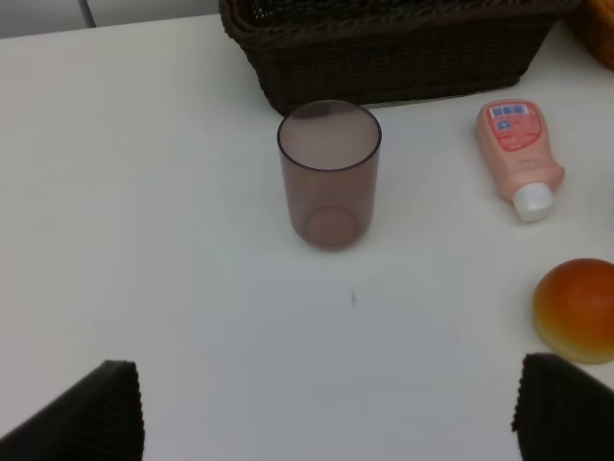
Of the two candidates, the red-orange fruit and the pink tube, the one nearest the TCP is the red-orange fruit.
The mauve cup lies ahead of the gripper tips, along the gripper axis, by 242 millimetres.
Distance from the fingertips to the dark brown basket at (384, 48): 391 millimetres.
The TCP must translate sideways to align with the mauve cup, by 9 millimetres to the right.
